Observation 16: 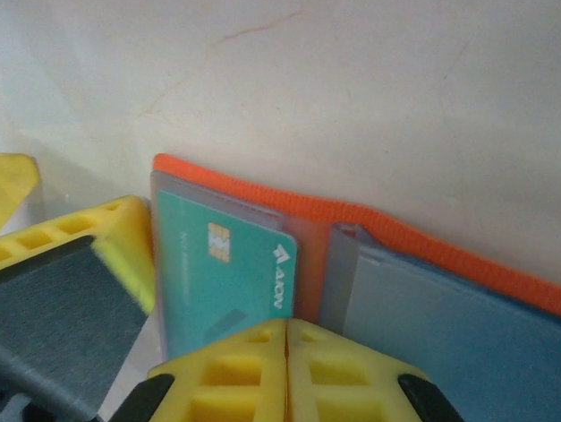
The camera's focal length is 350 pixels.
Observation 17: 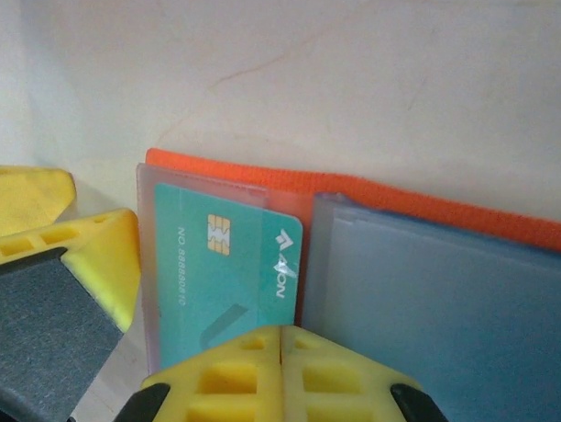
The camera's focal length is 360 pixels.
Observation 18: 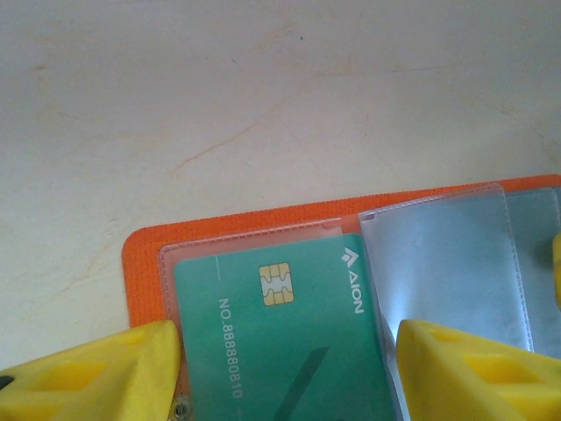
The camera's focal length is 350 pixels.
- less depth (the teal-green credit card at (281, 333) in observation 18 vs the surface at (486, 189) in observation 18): The teal-green credit card at (281, 333) in observation 18
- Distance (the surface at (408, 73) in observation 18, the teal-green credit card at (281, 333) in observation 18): 9 cm
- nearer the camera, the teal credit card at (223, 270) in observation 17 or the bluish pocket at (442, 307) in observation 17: The bluish pocket
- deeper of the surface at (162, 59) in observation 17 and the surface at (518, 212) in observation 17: The surface at (162, 59) in observation 17
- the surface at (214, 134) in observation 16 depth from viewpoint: 11 cm
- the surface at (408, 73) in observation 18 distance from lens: 12 cm
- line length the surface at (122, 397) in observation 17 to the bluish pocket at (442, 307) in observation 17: 19 cm
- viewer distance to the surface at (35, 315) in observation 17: 9 cm
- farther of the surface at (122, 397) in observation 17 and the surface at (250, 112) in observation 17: The surface at (122, 397) in observation 17
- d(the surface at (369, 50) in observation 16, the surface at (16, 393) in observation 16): 12 cm
